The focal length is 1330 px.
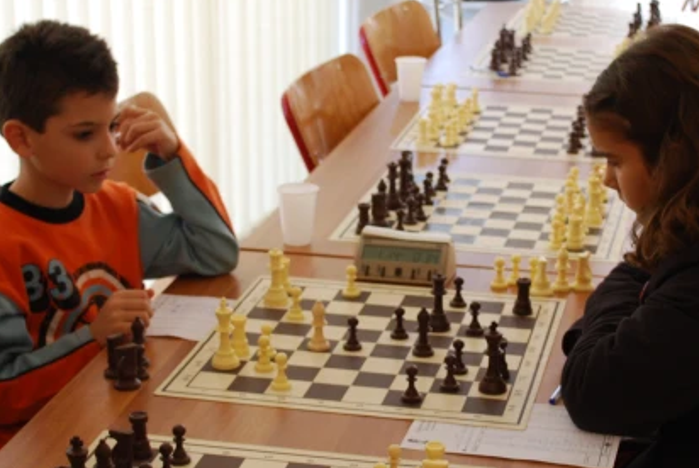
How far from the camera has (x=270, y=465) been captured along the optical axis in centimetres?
165

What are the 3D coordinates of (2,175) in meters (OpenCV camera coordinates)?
(-0.83, -0.14, 3.22)

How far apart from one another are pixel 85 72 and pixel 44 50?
7cm

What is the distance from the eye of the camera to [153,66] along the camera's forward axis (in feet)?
13.2

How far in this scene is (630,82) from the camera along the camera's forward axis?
1693 mm

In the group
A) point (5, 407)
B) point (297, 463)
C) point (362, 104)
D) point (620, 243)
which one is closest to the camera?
point (297, 463)

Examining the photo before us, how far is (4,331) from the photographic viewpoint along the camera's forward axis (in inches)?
80.6

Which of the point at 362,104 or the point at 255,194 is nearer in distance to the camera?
the point at 362,104

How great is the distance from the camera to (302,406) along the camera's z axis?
71.9 inches

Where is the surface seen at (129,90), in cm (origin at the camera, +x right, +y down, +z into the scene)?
(-64, -42, 390)

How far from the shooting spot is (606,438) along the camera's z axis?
5.62 feet

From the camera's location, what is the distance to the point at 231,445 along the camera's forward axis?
172 cm

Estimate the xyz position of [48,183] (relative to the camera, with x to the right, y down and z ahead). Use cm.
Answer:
(-49, -8, 220)

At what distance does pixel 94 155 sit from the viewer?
7.10 feet

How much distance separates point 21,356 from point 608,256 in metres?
1.05

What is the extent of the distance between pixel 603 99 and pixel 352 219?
0.98 meters

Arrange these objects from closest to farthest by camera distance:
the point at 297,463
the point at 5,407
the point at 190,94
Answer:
the point at 297,463 < the point at 5,407 < the point at 190,94

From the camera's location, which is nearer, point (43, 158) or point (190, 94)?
point (43, 158)

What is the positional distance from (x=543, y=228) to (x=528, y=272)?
0.81 ft

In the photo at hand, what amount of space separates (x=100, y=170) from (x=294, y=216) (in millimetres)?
421

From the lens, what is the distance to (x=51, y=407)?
1829 mm

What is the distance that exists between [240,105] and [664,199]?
325 centimetres

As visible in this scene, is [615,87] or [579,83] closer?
[615,87]
